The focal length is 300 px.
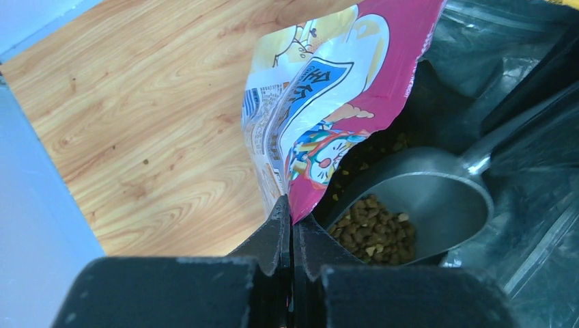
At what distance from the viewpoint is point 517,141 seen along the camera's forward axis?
12.6 centimetres

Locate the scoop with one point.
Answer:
[422,198]

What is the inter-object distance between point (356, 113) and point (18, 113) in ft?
2.030

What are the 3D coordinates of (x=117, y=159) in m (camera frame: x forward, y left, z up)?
(0.465, 0.281, 0.012)

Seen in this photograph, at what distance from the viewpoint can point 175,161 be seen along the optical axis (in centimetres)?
45.8

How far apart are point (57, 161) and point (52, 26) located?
209mm

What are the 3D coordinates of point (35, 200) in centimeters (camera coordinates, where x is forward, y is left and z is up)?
(46.1, 41.1, -5.2)

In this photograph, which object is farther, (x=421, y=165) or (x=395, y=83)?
(x=421, y=165)

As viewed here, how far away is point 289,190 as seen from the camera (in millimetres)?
116

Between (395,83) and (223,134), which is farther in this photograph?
(223,134)

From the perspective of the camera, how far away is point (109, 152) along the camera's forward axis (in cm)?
46.5

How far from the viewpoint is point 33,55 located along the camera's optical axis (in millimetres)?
455

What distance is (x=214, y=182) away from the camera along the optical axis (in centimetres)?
45.6

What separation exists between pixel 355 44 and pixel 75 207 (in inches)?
21.47

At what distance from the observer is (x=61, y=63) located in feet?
1.487

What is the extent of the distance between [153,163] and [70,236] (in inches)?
7.49

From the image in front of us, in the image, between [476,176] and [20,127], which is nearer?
[476,176]

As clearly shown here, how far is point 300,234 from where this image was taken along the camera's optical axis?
0.095 m
